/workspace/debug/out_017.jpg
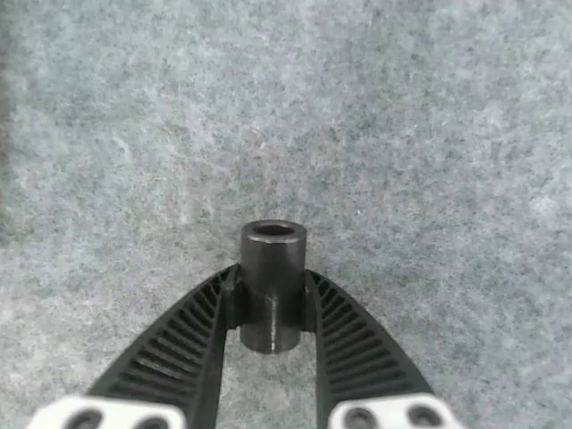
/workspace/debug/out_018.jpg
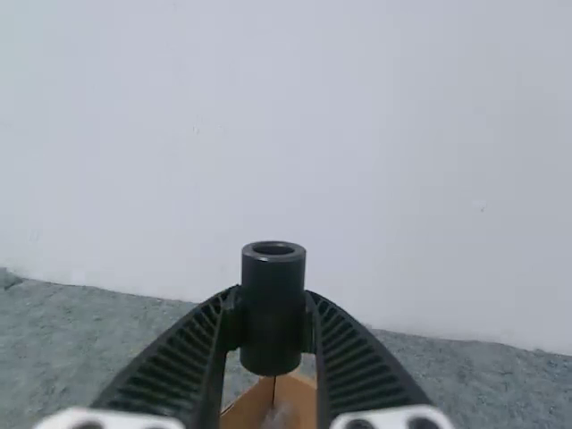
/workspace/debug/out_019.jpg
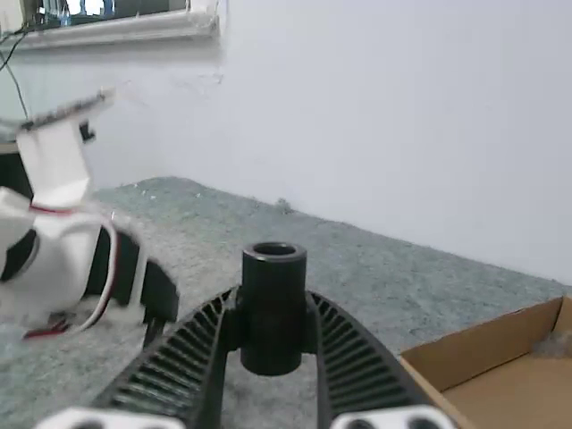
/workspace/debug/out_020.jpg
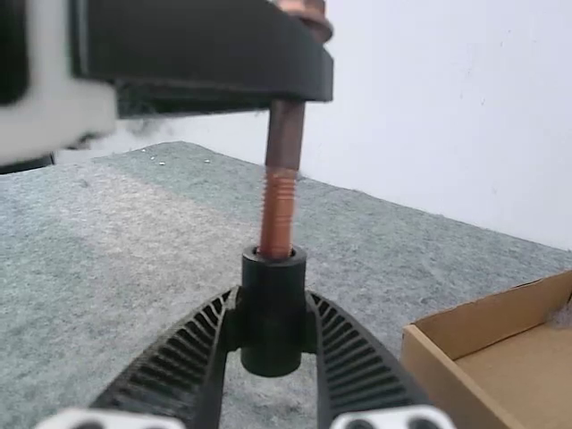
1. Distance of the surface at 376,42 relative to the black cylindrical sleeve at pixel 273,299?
approximately 0.449m
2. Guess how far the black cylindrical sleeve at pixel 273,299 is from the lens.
approximately 0.111m
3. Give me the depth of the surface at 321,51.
approximately 0.101m
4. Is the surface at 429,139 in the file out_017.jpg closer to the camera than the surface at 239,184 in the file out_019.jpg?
yes
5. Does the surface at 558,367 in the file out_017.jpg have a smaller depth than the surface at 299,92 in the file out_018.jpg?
yes
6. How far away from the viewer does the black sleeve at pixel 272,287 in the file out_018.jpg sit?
approximately 0.112m
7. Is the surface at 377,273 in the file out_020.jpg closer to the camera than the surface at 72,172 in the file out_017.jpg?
no
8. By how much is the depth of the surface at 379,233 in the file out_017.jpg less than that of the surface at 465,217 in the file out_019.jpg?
0.323m
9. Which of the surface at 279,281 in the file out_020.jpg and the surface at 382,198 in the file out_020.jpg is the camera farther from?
the surface at 382,198 in the file out_020.jpg
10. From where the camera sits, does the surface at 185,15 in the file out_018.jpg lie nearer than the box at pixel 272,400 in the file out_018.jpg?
no
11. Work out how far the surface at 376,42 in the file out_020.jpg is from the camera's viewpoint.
approximately 0.483m
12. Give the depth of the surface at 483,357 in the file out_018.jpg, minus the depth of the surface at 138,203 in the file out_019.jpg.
-0.241m
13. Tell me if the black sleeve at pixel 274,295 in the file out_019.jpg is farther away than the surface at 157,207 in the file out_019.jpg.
no
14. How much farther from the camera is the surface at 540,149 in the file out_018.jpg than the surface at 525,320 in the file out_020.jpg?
0.052m
